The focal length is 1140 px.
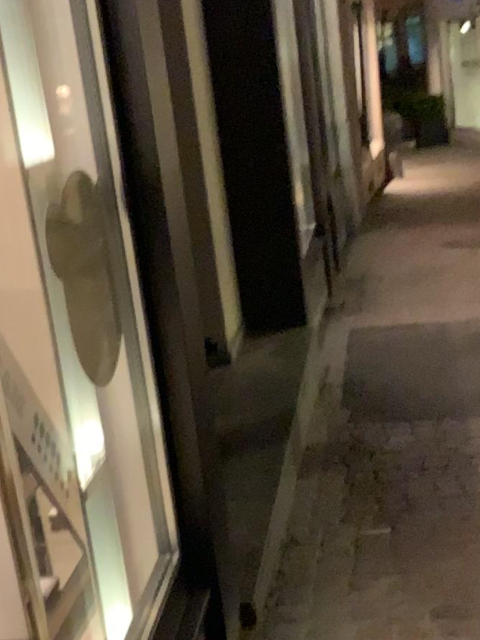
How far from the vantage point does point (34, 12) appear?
2.38m

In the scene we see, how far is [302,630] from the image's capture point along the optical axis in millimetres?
2888

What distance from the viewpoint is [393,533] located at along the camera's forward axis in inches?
138

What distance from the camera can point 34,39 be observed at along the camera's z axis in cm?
239

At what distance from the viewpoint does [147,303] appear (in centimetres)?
253

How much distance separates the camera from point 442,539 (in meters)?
3.42
